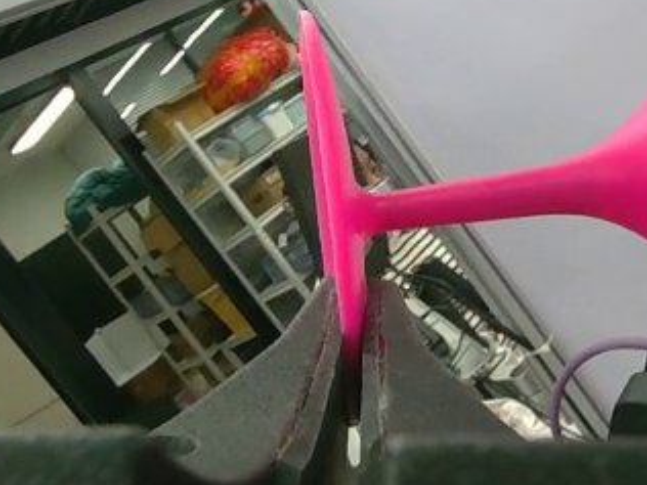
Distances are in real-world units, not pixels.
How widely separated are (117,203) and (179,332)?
2.591ft

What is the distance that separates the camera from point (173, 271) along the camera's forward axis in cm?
452.0

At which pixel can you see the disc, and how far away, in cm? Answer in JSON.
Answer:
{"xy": [328, 166], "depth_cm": 14.5}

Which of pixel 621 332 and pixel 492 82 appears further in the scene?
pixel 621 332

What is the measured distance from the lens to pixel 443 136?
0.855 metres

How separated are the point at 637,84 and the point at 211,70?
384.2cm

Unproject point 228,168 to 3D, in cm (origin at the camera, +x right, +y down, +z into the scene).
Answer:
(-51.3, -40.9, 443.2)

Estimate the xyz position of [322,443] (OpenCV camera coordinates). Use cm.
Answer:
(0.0, 2.2, 8.9)

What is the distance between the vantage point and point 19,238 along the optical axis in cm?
439.4

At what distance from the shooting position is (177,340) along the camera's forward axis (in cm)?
455.7

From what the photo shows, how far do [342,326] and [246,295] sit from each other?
4399 millimetres

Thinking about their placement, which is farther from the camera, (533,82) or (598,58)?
(533,82)

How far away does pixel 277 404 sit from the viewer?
0.090 meters

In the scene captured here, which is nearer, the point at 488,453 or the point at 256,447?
the point at 488,453

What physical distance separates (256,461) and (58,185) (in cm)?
469.5

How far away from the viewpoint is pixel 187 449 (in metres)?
0.075

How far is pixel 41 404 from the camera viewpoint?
4268mm

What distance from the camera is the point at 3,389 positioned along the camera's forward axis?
4.275m
